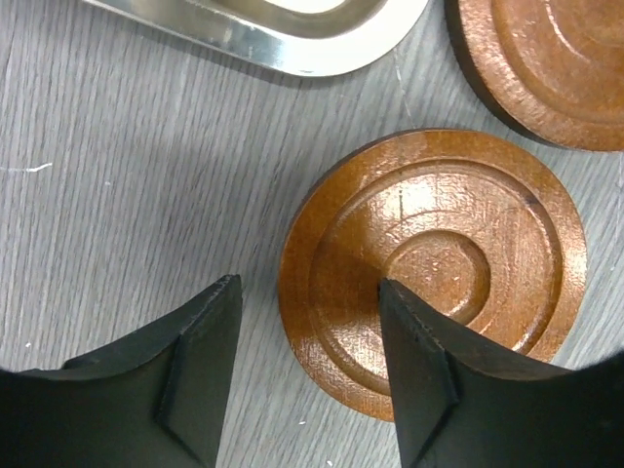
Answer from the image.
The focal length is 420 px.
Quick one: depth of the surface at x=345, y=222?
14.0 centimeters
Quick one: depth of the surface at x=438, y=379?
8.0 centimeters
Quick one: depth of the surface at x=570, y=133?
13.5 centimeters
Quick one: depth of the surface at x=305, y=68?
12.6 centimeters
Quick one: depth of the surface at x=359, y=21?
12.4 centimeters
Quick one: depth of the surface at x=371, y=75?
13.7 centimeters
